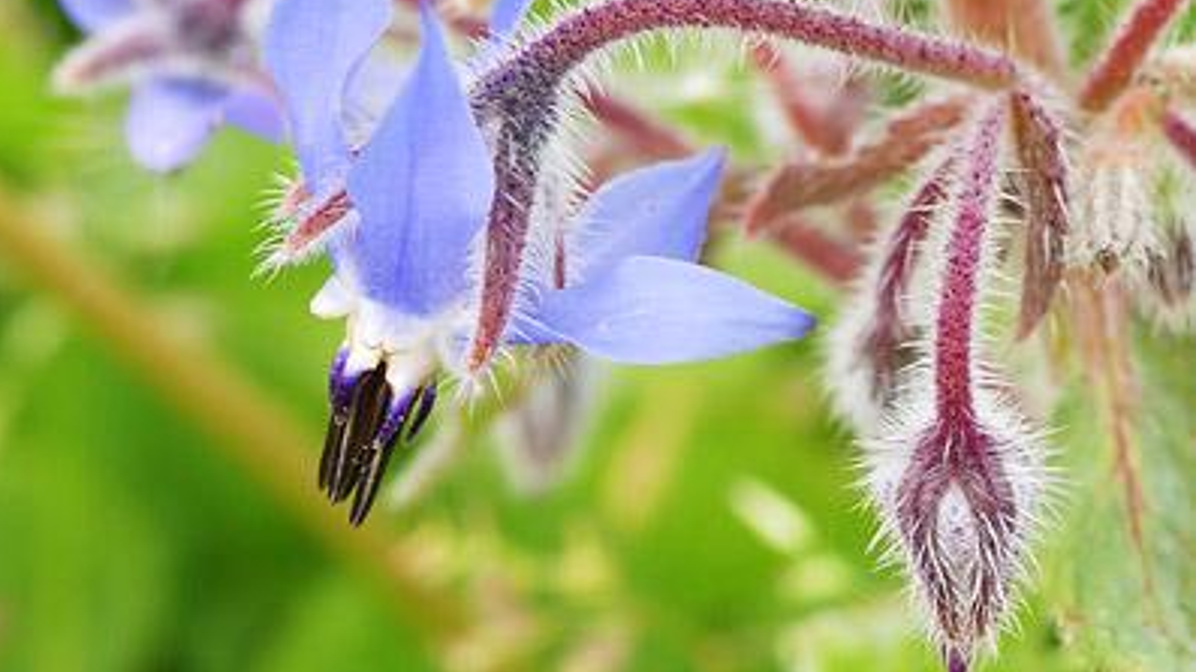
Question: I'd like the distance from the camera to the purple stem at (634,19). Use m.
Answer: 0.120

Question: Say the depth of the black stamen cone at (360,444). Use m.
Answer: 0.122

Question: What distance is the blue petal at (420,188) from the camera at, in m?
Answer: 0.112

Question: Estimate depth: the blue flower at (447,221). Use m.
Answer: 0.113

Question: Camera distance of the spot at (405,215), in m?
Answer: 0.113

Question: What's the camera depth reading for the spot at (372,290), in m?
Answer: 0.117

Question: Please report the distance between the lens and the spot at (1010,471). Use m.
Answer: 0.122

